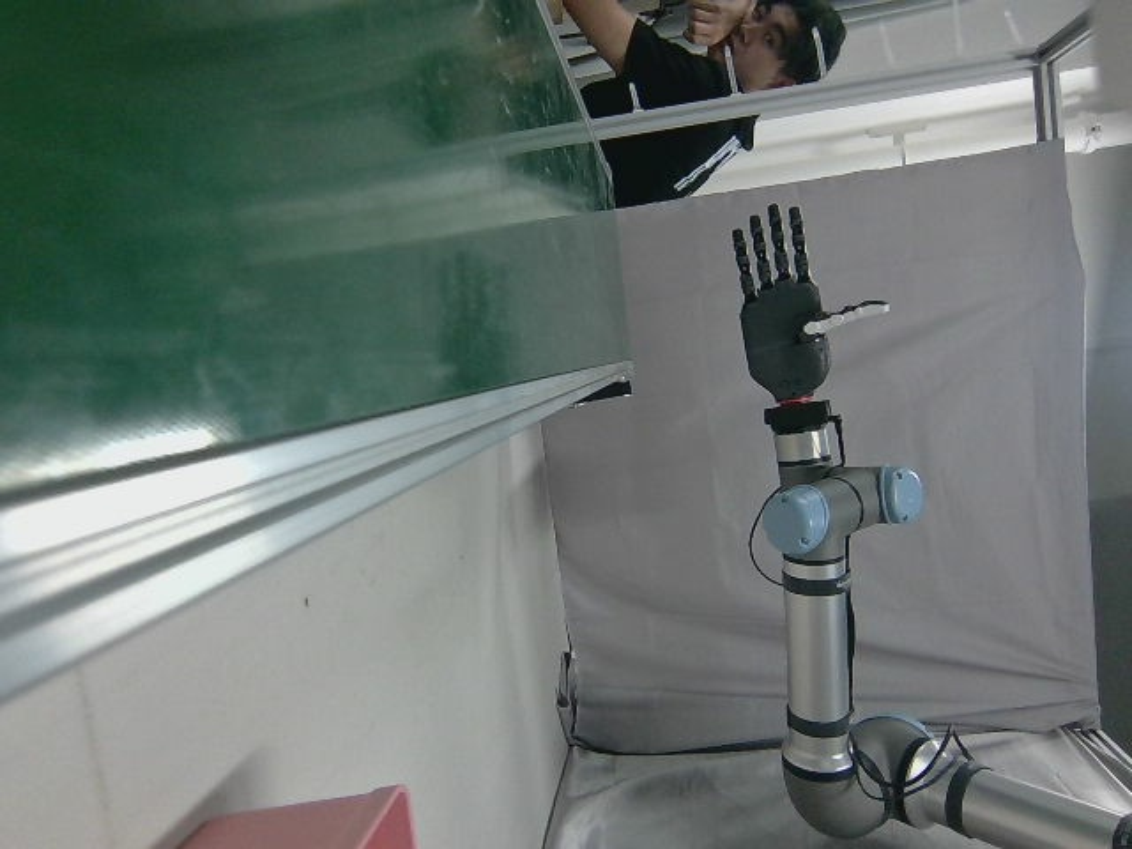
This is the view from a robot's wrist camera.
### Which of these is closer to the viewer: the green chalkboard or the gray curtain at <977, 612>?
The green chalkboard.

